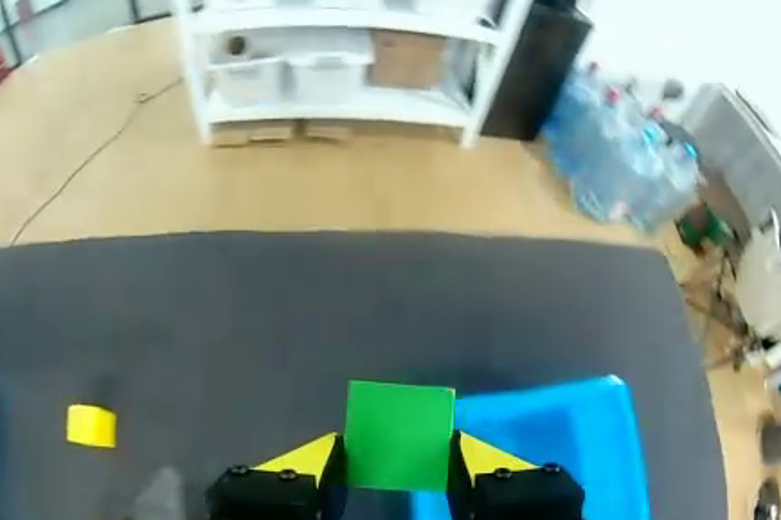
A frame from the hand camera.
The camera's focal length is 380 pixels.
estimated depth of the green cube: 4.7 inches
width (the green cube): 1.4 inches
